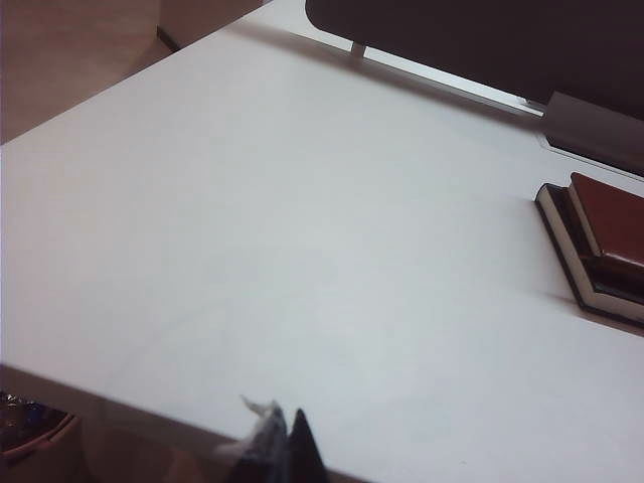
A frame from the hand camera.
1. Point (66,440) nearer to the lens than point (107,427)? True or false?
false
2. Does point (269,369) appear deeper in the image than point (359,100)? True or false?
false
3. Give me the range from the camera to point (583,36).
approximately 66.3cm
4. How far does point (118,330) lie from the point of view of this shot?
approximately 24.2cm
